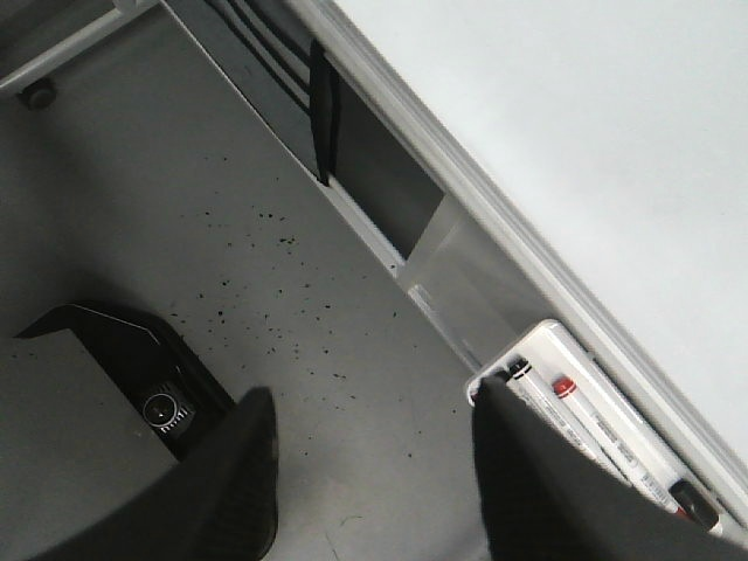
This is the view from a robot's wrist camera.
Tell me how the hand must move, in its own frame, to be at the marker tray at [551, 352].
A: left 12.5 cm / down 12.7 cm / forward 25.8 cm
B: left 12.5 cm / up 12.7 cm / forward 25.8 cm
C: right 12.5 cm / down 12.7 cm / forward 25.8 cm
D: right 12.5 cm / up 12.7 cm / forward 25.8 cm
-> C: right 12.5 cm / down 12.7 cm / forward 25.8 cm
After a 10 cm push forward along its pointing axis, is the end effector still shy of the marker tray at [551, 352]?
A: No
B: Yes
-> B: Yes
